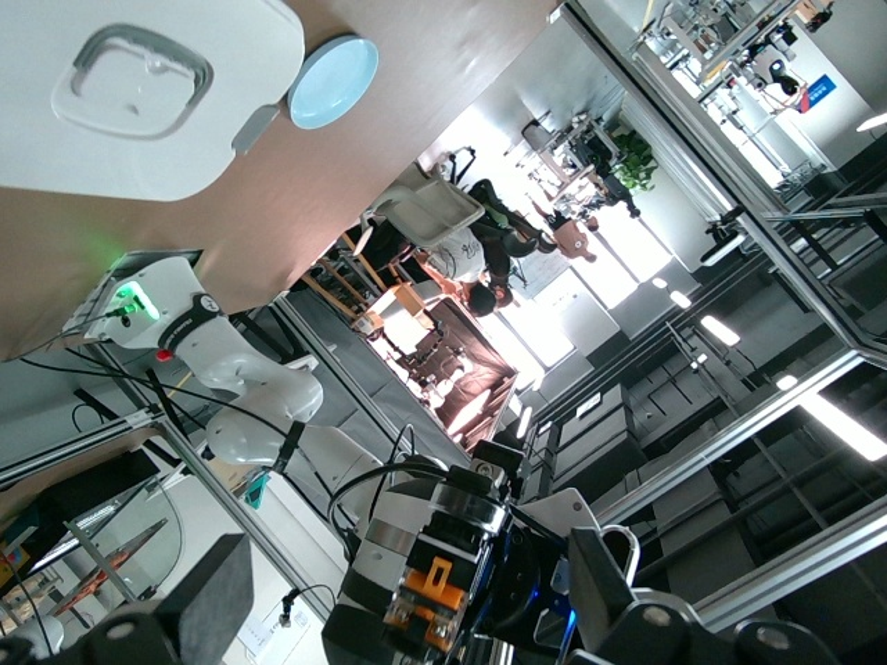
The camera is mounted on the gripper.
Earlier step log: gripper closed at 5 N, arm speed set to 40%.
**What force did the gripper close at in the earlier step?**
5 N

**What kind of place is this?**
It's an indoor robotics lab or workshop with metal-framed workstations.

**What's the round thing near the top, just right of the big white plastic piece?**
a light blue dish

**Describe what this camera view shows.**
A tilted view of a robotics lab with a white robot arm mounted by a brown tabletop, a white plastic object and a light blue dish on the table, and people and metal framing in the background.

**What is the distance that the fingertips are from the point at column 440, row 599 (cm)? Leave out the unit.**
8.6

